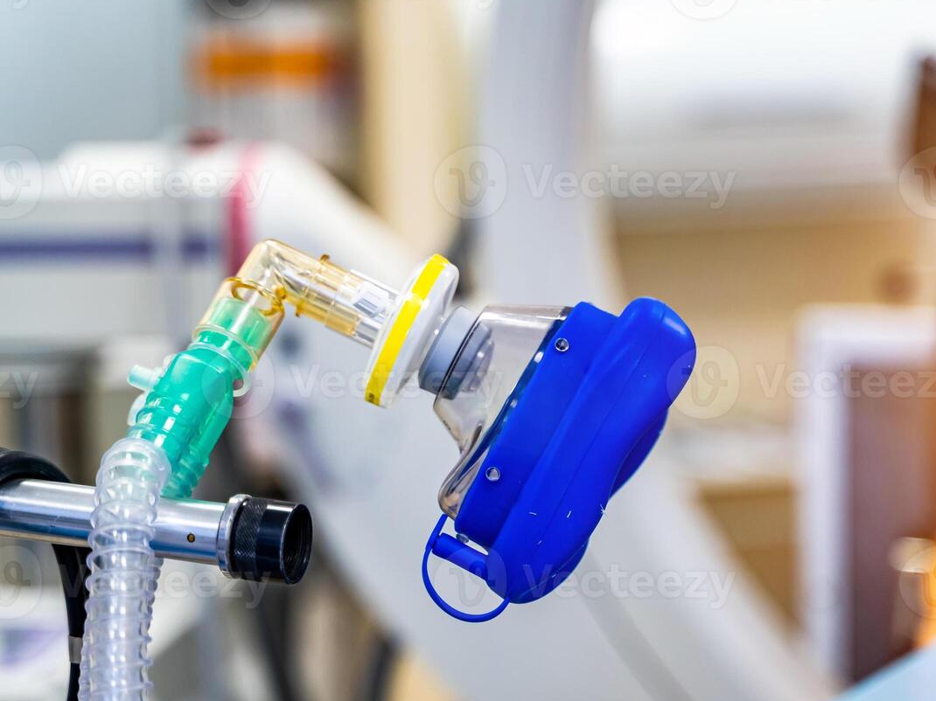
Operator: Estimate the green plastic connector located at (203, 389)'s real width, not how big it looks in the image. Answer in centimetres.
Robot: Roughly 2.6 centimeters.
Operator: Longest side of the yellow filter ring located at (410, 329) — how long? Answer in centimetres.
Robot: around 5.5 centimeters
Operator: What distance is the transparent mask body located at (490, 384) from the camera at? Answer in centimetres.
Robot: Roughly 49.5 centimeters from the viewpoint.
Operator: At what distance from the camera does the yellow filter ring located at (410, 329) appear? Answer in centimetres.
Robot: Maybe 46.2 centimeters.
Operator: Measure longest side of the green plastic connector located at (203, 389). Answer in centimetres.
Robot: Looks like 7.5 centimeters.
